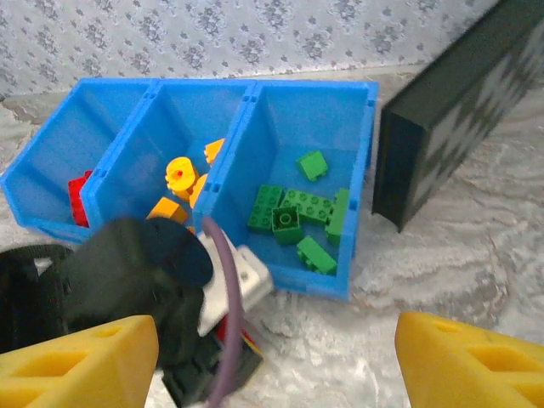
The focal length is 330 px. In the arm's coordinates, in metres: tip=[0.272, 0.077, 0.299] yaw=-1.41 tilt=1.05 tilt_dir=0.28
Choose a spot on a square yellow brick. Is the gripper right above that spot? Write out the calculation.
Square yellow brick: at (167, 208)
Going straight down, the gripper lands at: (335, 399)
Gap right in the picture ≈ -0.196 m
Gap up in the picture ≈ 0.225 m
Picture right, in the arm's axes = (cos(yaw), sin(yaw)) = (cos(-1.41), sin(-1.41)) = (0.160, -0.987)
Picture up, in the arm's axes = (-sin(yaw), cos(yaw)) = (0.987, 0.160)
Move = gap right × picture right + gap up × picture up = -0.196 × (0.160, -0.987) + 0.225 × (0.987, 0.160) = (0.191, 0.229) m
New position = tip + move = (0.272, 0.077) + (0.191, 0.229) = (0.463, 0.306) m
Length of the move = √(0.191² + 0.229²) = 0.298 m
Lined up (within 0.02 m)? 0.298 ≥ 0.02, so no
